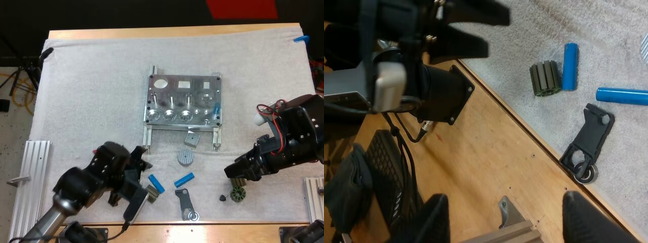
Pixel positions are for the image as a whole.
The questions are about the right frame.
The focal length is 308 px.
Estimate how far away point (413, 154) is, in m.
0.67
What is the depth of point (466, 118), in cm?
57.0
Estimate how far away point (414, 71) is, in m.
0.50
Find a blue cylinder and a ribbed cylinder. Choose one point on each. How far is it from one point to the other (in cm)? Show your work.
Blue cylinder: pixel (569, 66), depth ≈ 42.8 cm
Ribbed cylinder: pixel (546, 76), depth ≈ 43.0 cm
Difference in the image plane ≈ 3.5 cm
Depth difference = 43.0 - 42.8 = 0.2 cm
Straight-line distance = sqrt(difference in the image plane^2 + depth difference^2) = sqrt(3.5^2 + 0.2^2) = 3.5 cm
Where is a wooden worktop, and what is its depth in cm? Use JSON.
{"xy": [491, 152], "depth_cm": 52.6}
